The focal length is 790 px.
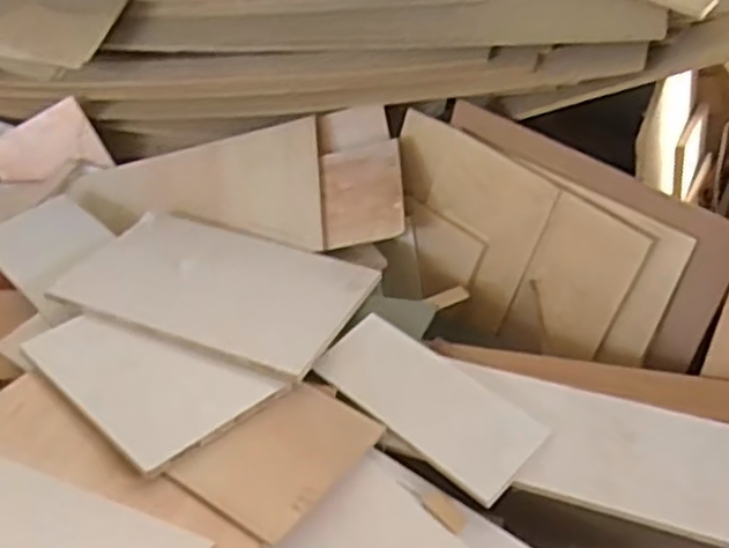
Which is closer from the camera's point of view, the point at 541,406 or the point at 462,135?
the point at 541,406

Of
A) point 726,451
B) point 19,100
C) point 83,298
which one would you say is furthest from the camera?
point 19,100

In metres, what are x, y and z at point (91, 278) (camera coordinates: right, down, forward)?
(-0.487, 0.007, 1.410)

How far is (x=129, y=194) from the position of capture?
63.66 inches

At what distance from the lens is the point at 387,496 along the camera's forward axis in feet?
3.74

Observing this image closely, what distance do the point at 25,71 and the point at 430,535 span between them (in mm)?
1237

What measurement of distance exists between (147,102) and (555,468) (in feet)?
3.80

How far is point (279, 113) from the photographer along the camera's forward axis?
174.9 centimetres

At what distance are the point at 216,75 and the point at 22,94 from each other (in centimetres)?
42.6

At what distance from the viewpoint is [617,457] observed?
3.711ft

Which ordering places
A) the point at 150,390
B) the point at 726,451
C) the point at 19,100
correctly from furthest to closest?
1. the point at 19,100
2. the point at 150,390
3. the point at 726,451

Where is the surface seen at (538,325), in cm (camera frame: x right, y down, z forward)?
(31.5, 9.3, 142.0)

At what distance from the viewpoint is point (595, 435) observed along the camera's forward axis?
1142 mm

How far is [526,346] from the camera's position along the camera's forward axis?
4.714 ft

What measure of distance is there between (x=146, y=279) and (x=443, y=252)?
0.56m

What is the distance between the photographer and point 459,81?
155.3 cm

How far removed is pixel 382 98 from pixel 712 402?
0.86 m

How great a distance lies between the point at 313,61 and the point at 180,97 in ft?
1.00

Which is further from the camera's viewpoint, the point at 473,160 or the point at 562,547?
the point at 473,160

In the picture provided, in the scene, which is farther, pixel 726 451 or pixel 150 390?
pixel 150 390

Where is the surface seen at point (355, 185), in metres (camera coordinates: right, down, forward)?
(-0.018, -0.172, 1.536)

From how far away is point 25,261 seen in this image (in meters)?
1.49

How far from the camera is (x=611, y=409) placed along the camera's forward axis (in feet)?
3.76
